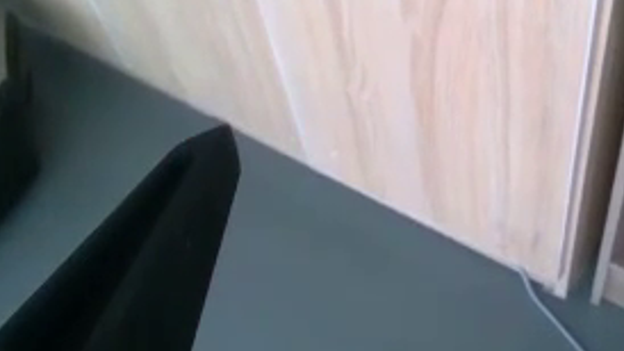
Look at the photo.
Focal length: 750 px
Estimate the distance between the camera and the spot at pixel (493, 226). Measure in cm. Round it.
102 cm
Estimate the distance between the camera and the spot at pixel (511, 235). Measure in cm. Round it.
101 cm
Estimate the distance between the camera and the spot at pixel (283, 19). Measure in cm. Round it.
97 cm
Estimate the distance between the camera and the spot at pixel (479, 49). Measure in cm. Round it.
78 cm
